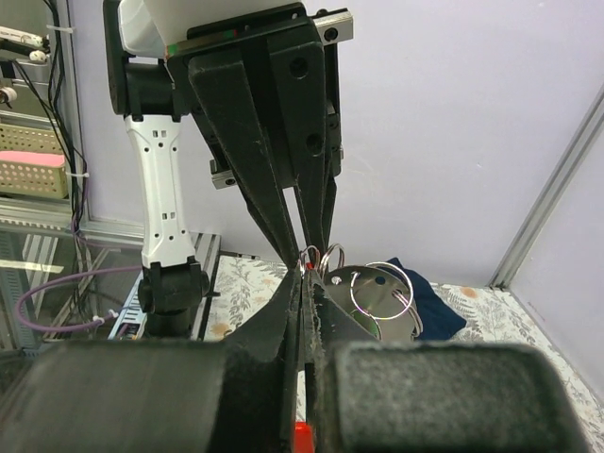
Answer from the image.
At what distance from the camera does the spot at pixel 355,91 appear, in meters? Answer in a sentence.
From the lens, the spot at pixel 355,91 is about 0.707 m away.

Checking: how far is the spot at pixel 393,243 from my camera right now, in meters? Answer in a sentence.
The range from the camera to the spot at pixel 393,243 is 0.891 m.

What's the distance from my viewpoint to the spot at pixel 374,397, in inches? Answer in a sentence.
Looking through the camera, the spot at pixel 374,397 is about 1.2 in away.

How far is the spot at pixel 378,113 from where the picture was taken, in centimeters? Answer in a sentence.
The spot at pixel 378,113 has a depth from the camera of 73.2 cm.

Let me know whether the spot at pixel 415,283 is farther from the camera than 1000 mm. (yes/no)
No

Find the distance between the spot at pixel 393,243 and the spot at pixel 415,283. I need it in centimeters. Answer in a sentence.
The straight-line distance between the spot at pixel 393,243 and the spot at pixel 415,283 is 15.8 cm.

